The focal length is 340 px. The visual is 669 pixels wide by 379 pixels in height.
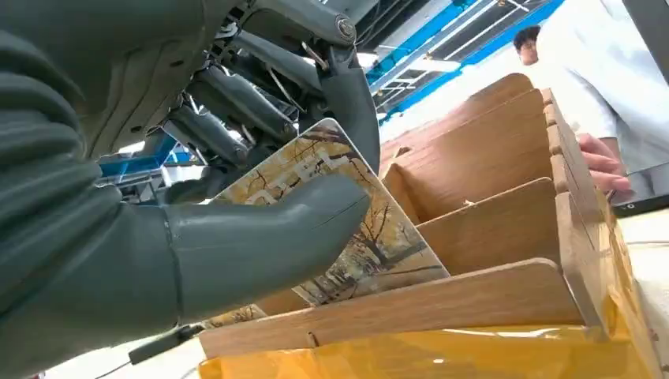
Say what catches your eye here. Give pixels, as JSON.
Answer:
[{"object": "card", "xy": [386, 241]}]

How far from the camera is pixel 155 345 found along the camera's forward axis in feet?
2.27
